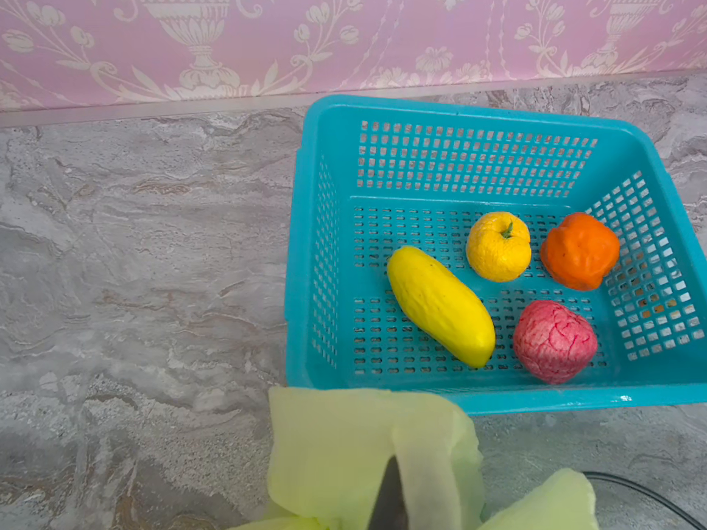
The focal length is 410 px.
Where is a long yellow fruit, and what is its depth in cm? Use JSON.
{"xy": [439, 305], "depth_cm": 35.9}
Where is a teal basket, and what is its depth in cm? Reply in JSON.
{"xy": [465, 111], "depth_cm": 39.8}
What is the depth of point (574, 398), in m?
0.28
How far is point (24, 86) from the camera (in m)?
0.43
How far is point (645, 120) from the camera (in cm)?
60.8
